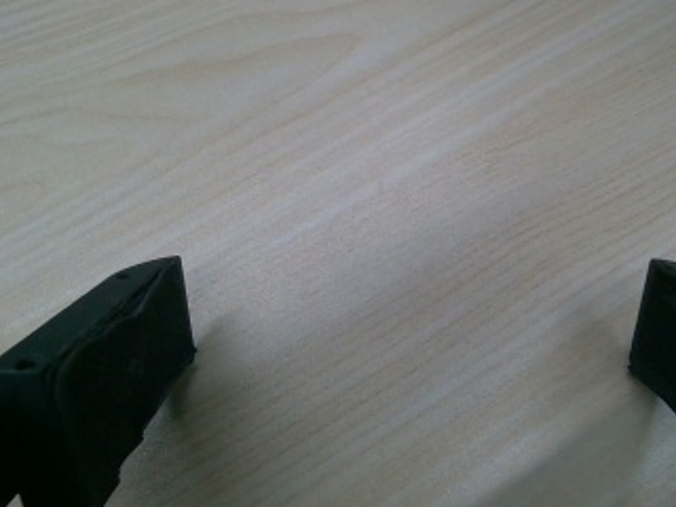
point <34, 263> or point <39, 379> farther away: Point <34, 263>.
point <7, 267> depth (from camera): 11.2cm.
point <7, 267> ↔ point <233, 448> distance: 7.0cm.
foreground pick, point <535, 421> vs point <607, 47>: Point <535, 421>.
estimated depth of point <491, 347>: 9.7cm.
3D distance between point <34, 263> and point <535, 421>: 11.8cm.
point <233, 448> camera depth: 9.2cm.
